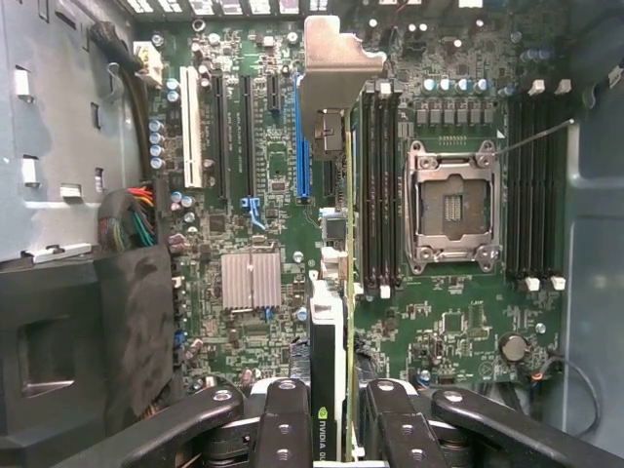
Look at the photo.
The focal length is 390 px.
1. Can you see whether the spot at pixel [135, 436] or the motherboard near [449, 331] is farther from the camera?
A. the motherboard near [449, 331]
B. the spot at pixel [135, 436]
A
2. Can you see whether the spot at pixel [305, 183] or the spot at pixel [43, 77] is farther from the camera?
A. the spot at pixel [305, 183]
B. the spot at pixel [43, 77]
A
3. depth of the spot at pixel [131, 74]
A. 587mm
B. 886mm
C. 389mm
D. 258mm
D
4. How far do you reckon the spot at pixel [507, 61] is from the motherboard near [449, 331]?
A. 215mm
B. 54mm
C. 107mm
A
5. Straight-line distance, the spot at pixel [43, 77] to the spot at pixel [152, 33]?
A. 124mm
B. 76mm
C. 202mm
A
